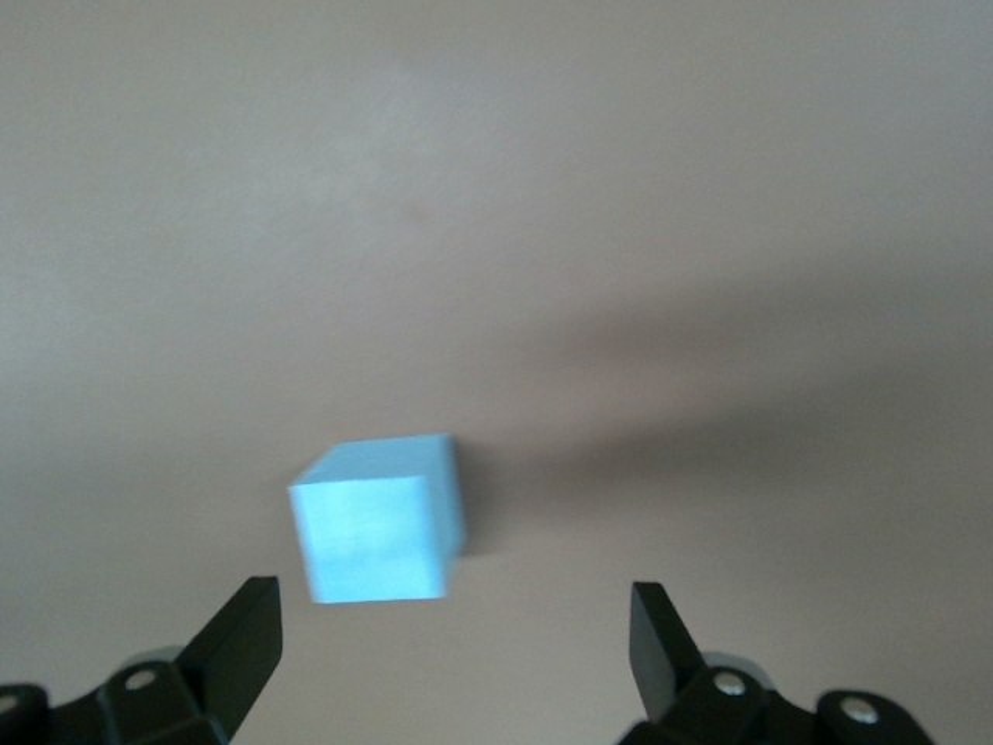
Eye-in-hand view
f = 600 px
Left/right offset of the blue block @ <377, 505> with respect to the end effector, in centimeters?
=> Left 4.2 centimeters
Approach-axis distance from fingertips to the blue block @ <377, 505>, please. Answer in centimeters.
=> 9.9 centimeters
